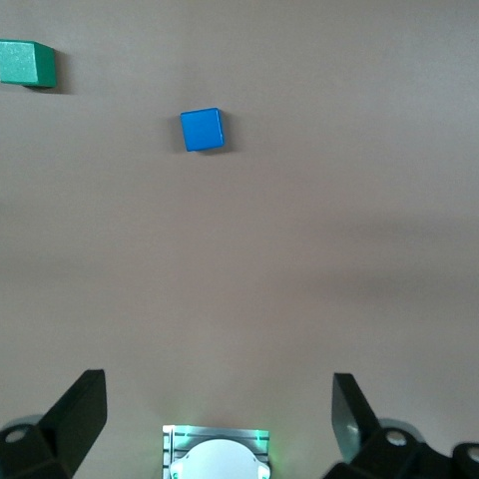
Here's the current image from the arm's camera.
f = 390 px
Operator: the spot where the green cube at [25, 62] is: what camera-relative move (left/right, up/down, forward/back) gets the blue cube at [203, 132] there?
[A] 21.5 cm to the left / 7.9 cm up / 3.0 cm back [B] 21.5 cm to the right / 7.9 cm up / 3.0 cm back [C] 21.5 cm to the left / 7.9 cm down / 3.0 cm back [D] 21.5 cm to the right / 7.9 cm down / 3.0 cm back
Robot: [A]
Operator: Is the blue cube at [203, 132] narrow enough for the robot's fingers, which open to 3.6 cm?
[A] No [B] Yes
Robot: [A]
